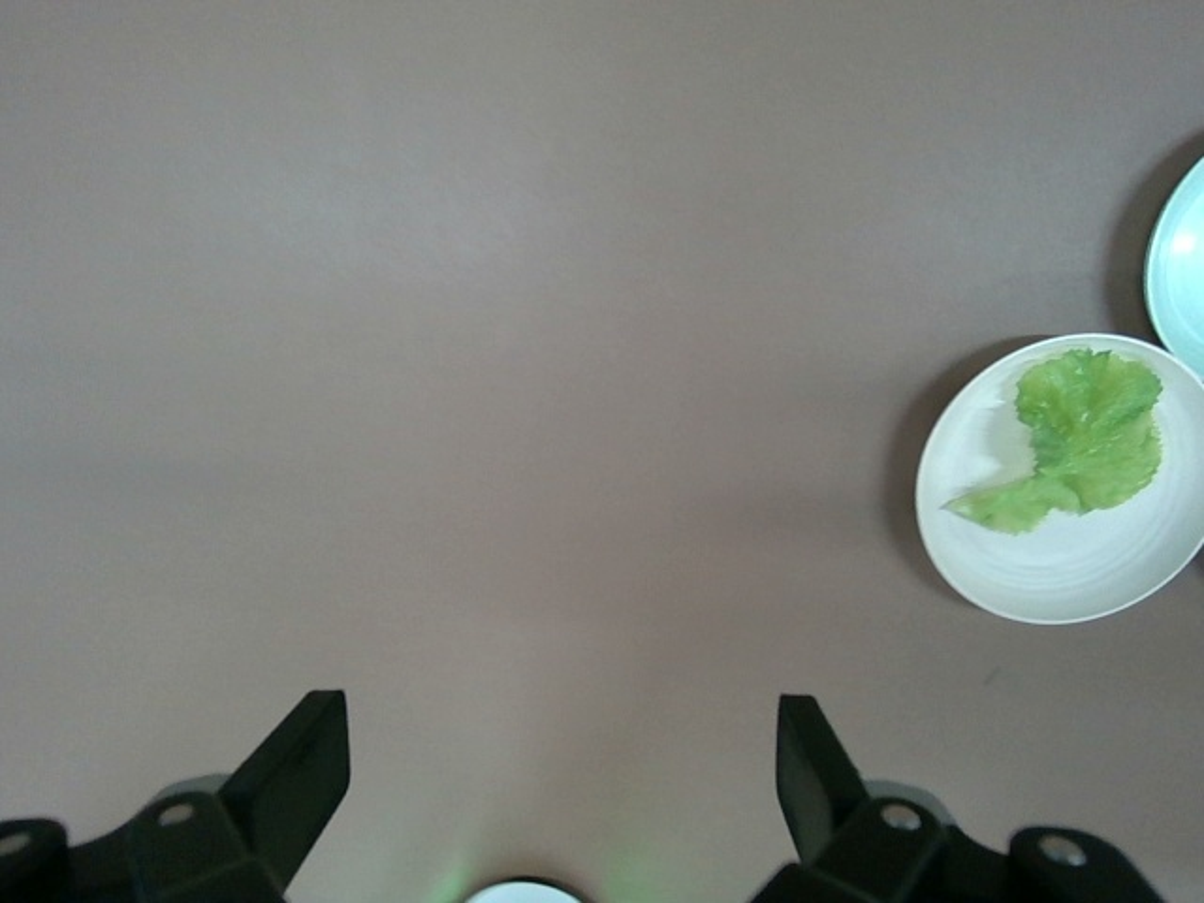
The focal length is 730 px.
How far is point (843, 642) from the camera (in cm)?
61.4
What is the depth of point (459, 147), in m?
0.541
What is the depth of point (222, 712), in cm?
66.6
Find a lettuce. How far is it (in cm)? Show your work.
Location: (1084, 403)
Endpoints: (1027, 531), (1126, 360)
Apparent size = √((1126 − 1027)² + (531 − 360)²) = 198 px
Physical size ≈ 14.3 cm
Depth = focal length × physical size ÷ apparent size = 730 × 14.3 ÷ 198 = 52.7 cm
